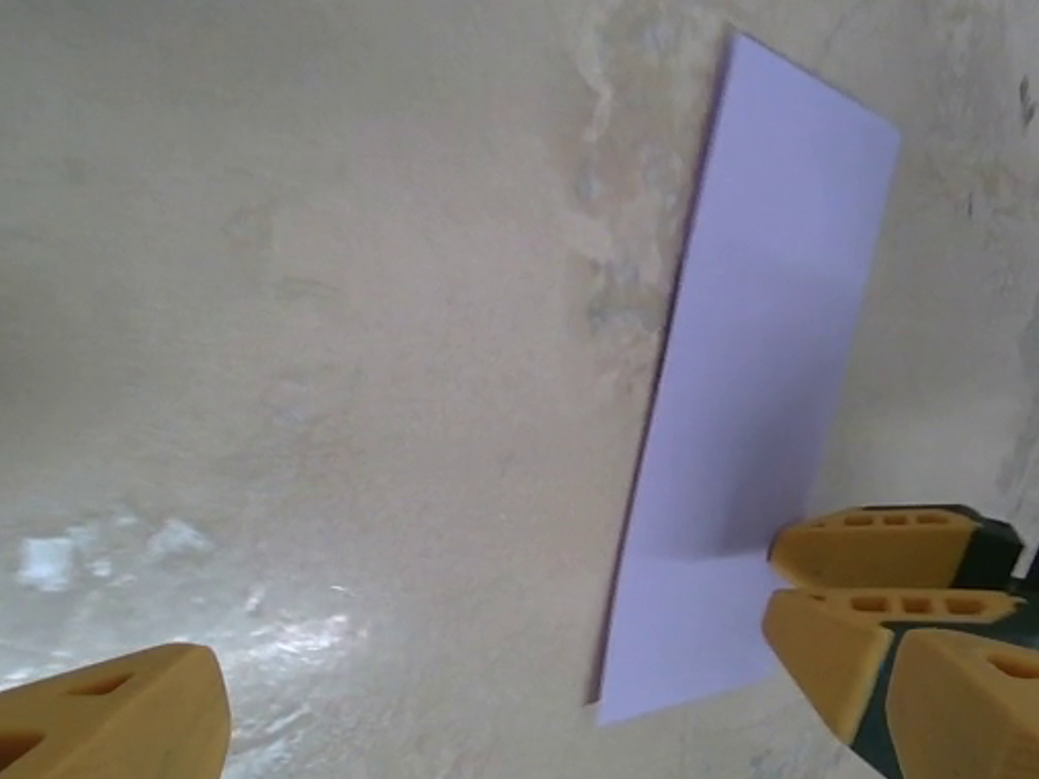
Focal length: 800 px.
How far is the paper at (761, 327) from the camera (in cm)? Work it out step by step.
Actual size: about 20.9 cm
Edges: (675, 704), (818, 81)
Apparent size = sqrt((818 - 675)^2 + (704 - 81)^2) = 639 px
Depth = focal length * actual size / apparent size = 800 * 20.9 / 639 = 26.2 cm
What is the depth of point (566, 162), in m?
0.184
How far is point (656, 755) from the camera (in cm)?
26.7
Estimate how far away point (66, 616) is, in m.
0.129
